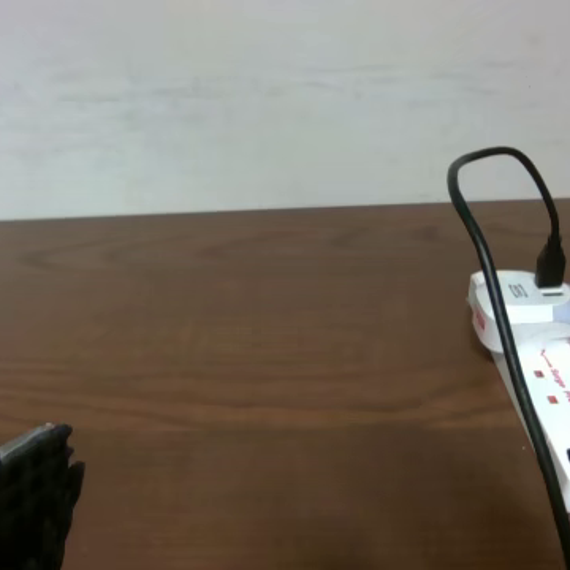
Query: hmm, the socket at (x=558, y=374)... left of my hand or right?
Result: Right
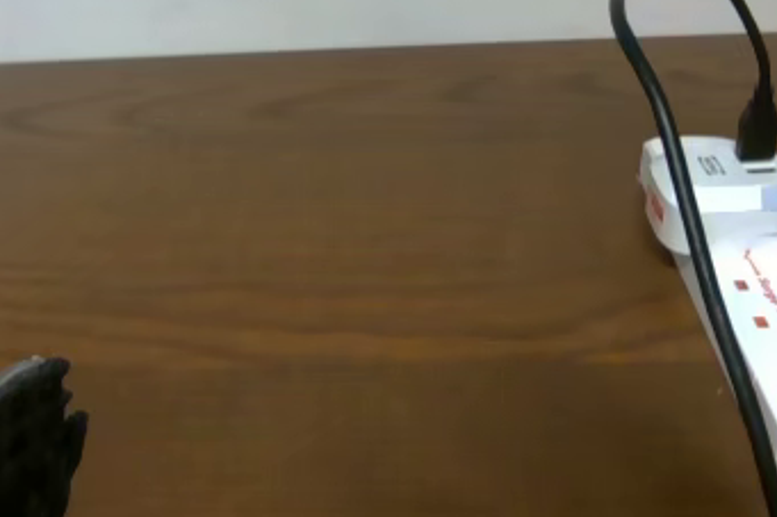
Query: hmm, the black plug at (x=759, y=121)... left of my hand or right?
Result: Right
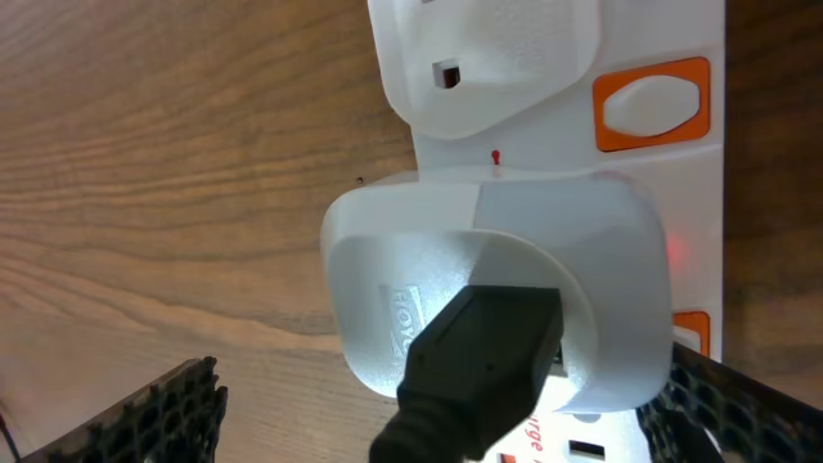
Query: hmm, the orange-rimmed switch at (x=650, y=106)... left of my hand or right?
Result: Right
